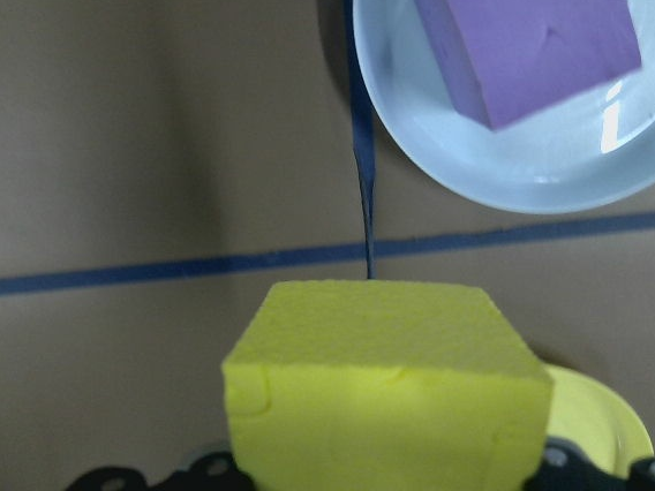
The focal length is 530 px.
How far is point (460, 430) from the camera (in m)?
0.10
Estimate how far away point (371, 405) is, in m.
0.10
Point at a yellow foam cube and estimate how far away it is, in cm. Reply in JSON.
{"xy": [388, 388], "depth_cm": 10.4}
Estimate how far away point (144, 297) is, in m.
0.28
